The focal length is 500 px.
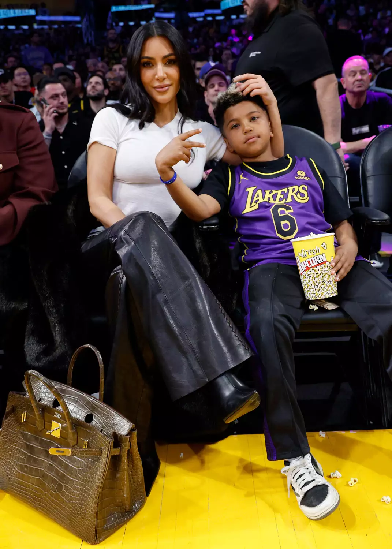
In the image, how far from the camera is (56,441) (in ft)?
4.41

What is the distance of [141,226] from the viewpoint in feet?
4.78

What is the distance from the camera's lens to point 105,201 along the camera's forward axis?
1764mm

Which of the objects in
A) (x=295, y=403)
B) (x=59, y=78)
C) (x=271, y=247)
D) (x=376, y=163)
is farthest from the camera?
(x=59, y=78)

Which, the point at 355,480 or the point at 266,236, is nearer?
the point at 355,480

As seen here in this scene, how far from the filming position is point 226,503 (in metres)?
1.44

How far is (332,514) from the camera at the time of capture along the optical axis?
4.50 feet

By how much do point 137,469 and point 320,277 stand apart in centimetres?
76

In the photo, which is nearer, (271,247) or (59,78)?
(271,247)

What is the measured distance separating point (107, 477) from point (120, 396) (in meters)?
0.24

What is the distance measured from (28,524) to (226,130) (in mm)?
1451

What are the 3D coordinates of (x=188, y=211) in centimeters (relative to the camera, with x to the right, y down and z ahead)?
(-3, -21, 170)

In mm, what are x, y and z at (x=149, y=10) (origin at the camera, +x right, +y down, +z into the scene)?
(-753, -4312, 8242)

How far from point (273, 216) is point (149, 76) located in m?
0.70

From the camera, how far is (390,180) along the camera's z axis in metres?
2.10

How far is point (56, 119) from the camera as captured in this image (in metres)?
3.63

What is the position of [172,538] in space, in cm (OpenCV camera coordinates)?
(-6, 69, 131)

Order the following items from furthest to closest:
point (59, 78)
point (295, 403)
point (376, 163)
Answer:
point (59, 78) > point (376, 163) > point (295, 403)

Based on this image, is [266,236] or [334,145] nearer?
[266,236]

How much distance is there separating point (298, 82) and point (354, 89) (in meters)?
1.88

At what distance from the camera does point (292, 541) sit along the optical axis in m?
1.28

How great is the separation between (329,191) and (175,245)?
0.72 metres

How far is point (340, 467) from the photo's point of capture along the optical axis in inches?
61.3
